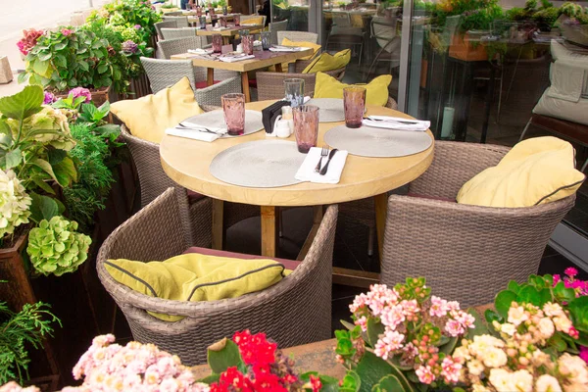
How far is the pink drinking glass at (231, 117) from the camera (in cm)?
186.5
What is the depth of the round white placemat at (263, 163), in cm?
158.4
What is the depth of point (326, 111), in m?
2.236
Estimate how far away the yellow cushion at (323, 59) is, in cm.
374.6
